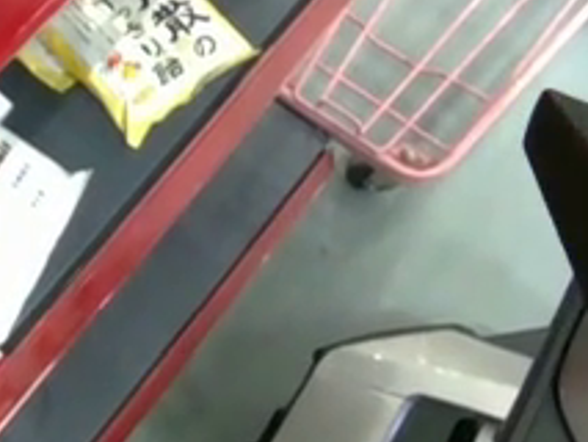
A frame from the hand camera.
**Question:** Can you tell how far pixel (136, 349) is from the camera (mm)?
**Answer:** 1036 mm

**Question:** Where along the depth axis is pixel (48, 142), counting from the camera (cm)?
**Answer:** 65.4 cm

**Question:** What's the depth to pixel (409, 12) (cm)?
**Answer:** 137.3 cm

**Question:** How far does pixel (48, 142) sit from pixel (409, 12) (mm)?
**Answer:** 837 mm

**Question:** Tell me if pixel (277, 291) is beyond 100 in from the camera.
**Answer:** no

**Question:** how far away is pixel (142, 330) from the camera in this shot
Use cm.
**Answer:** 104.5 cm

